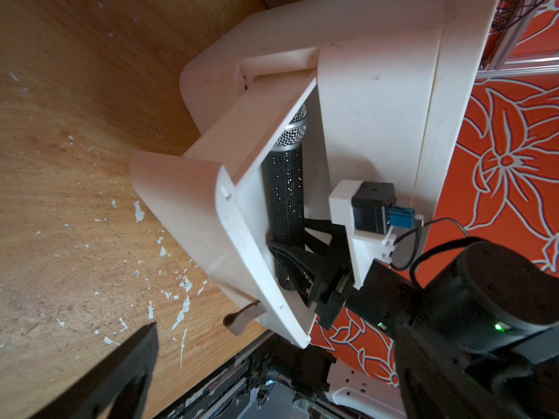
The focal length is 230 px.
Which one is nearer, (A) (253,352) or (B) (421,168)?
(B) (421,168)

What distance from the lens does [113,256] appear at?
0.212 m

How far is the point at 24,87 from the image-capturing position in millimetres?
145

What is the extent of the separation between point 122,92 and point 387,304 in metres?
0.300

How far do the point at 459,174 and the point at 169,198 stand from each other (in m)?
0.809

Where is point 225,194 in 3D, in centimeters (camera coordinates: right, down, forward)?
(-2.6, -0.7, 11.5)

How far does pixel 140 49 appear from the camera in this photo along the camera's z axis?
0.203 m

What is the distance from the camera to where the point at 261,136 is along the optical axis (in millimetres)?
147

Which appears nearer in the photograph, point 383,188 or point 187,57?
point 383,188

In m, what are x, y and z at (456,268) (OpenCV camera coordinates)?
(0.136, 0.042, 0.186)

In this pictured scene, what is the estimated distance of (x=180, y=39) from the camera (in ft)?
0.772

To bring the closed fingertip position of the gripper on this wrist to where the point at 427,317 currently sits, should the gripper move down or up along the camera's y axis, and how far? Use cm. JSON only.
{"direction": "down", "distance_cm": 3.9}

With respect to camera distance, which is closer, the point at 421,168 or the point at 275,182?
the point at 421,168

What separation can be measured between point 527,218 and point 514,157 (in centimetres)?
15.2

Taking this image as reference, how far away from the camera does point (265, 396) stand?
0.568 metres

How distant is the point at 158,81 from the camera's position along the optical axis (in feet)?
0.728

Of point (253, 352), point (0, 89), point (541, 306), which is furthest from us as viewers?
point (253, 352)

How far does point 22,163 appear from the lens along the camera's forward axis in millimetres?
150

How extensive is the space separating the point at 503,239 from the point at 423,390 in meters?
0.771

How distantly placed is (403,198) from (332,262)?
0.090 m

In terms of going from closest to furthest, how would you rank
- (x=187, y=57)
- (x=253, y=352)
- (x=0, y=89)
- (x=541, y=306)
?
(x=0, y=89)
(x=541, y=306)
(x=187, y=57)
(x=253, y=352)

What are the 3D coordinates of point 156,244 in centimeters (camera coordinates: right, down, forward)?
(-13.2, 3.5, 24.9)

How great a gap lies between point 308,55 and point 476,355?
0.249 metres

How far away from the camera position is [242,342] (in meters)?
0.438

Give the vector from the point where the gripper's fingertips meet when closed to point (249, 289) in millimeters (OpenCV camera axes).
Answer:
(-20, 10, 86)

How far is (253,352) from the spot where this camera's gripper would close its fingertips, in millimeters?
452

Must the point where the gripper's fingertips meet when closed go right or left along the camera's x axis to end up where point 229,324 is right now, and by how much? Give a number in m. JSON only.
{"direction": "left", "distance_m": 0.037}
